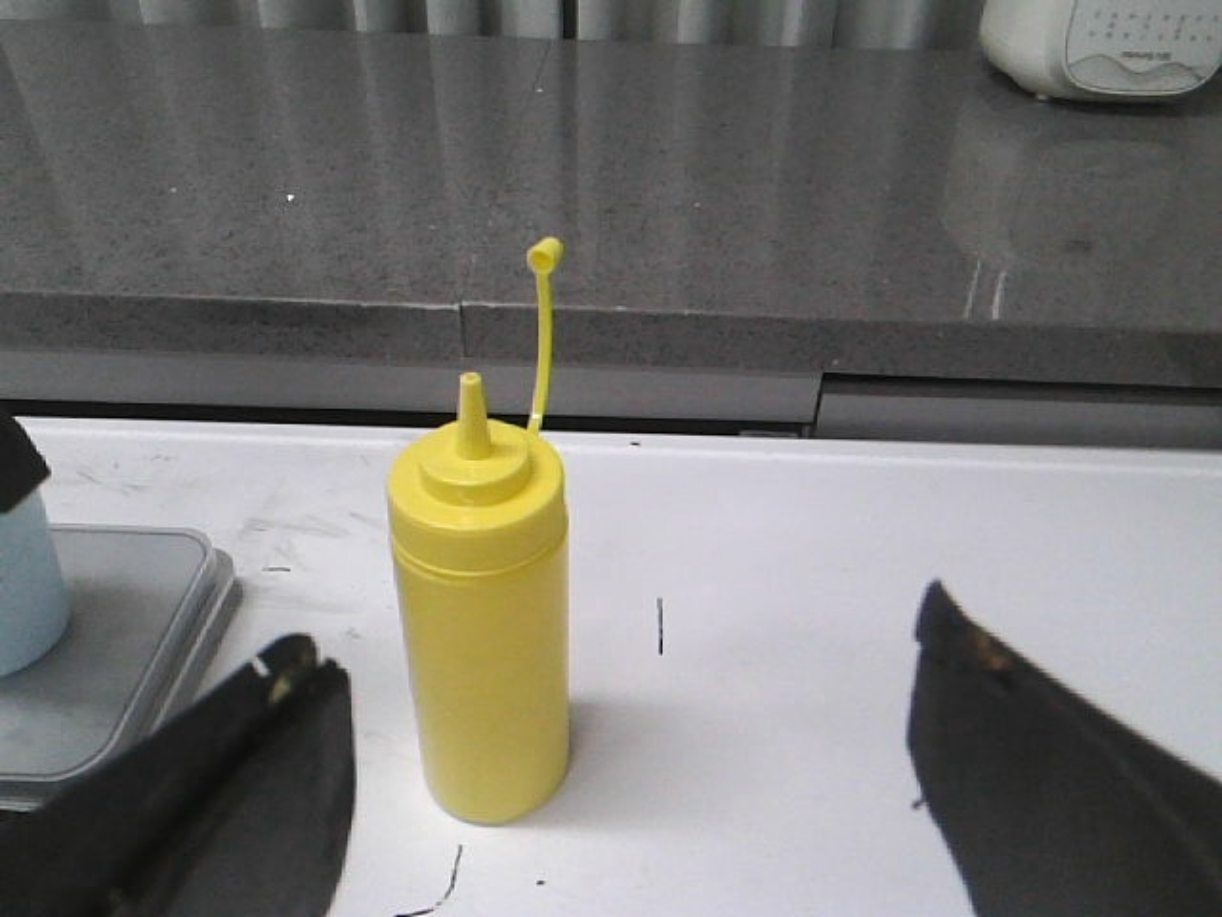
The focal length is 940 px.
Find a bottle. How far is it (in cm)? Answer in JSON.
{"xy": [472, 488], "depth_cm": 30.0}
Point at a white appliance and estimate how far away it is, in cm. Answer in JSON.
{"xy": [1066, 48], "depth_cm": 82.1}
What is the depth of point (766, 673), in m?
0.46
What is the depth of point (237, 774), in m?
0.08
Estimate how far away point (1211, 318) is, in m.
0.56
